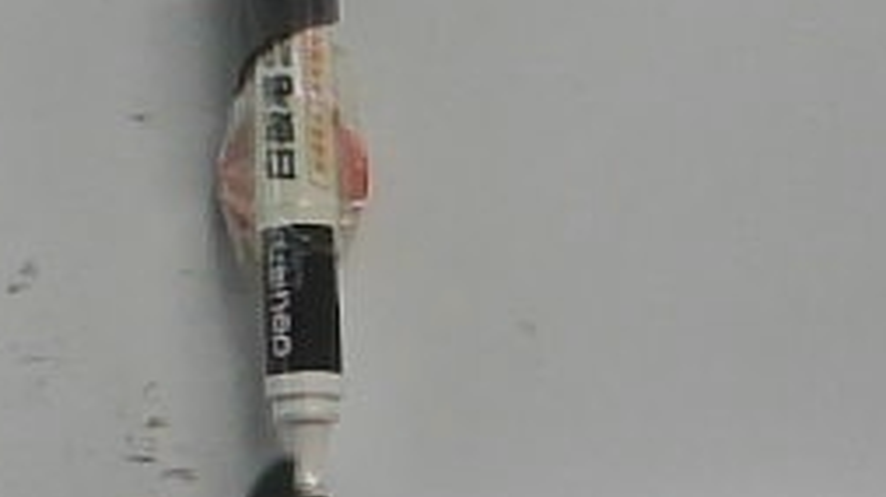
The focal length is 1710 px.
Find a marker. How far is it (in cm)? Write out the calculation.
Position in the image: (292, 215)
Edges: (222, 168), (344, 172)
Span in the image = sqrt((344 - 222)^2 + (172 - 168)^2) = 122 px
True span ≈ 2.5 cm
Distance from the camera = focal length * true span / span in the image = 1710 * 2.5 / 122 = 35.0 cm
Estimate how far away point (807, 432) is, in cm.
33.5
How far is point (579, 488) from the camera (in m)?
0.334
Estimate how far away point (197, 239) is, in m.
0.347
